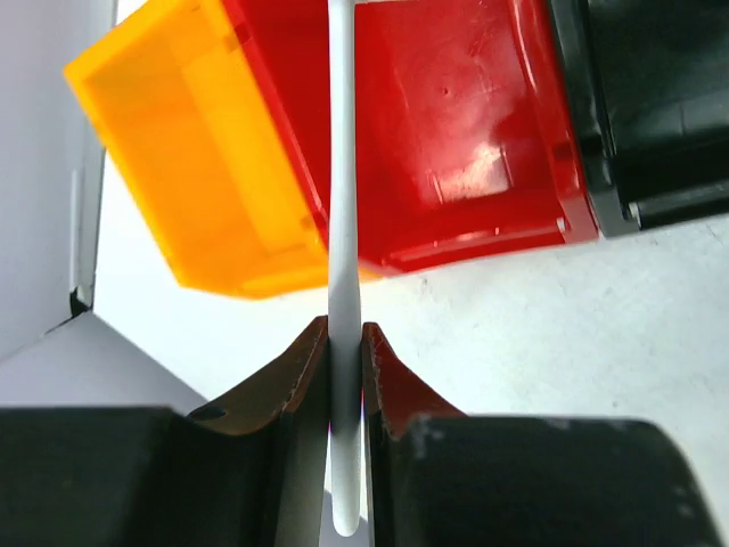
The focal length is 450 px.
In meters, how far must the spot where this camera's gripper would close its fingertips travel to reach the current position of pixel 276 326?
0.251

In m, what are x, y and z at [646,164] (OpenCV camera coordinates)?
(0.136, -0.055, 0.213)

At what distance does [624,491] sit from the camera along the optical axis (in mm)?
30

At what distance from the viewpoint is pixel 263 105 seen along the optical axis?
0.206 metres

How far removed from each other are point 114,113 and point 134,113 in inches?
0.52

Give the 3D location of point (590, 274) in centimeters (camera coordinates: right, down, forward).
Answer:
(13.2, -0.3, 25.7)

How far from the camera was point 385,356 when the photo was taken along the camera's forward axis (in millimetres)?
107

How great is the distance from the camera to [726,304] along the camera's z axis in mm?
234

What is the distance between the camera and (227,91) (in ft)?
0.968

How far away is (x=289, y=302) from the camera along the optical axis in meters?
0.369

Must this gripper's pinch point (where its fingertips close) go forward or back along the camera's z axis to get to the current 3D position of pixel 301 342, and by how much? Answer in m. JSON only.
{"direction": "back", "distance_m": 0.031}

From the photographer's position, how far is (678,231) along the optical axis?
0.228 metres

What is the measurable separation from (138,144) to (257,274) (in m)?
0.110

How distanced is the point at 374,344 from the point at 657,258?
200 millimetres

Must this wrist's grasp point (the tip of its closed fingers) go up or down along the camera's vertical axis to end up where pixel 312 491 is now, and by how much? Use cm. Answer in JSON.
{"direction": "down", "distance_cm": 3.0}

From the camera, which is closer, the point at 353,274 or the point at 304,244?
the point at 353,274

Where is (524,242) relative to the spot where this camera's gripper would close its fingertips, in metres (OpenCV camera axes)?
(0.085, -0.035, 0.072)

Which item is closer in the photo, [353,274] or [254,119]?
[353,274]

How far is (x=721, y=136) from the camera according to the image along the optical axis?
200 millimetres

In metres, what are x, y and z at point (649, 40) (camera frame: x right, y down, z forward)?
(0.127, -0.106, 0.196)

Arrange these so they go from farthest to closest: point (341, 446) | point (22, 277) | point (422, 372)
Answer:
point (22, 277)
point (422, 372)
point (341, 446)

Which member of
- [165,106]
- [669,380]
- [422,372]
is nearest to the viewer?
[669,380]

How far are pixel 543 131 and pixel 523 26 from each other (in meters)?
0.036

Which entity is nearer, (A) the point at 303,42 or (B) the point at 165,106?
(A) the point at 303,42

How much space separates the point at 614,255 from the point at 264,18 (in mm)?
216

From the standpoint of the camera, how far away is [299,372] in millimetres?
97

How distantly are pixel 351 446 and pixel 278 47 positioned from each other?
0.576ft
